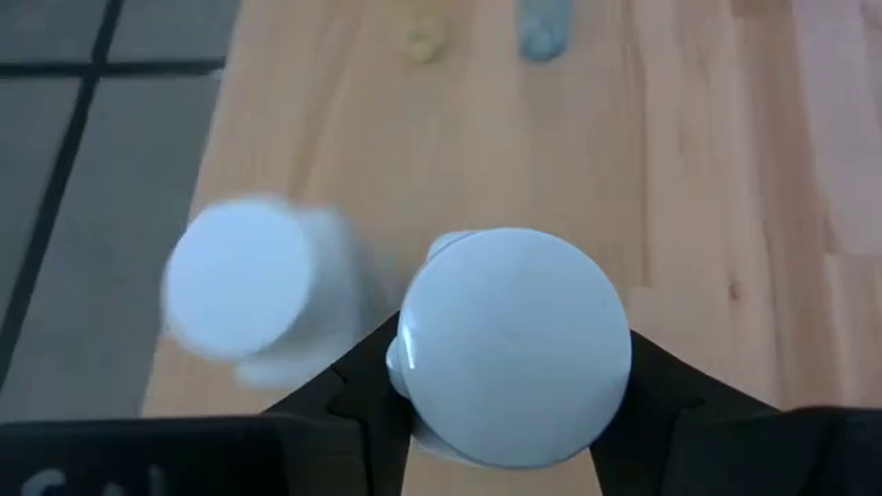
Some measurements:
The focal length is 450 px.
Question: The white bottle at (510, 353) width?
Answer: 3.9 centimetres.

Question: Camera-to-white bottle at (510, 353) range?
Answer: 7.3 centimetres.

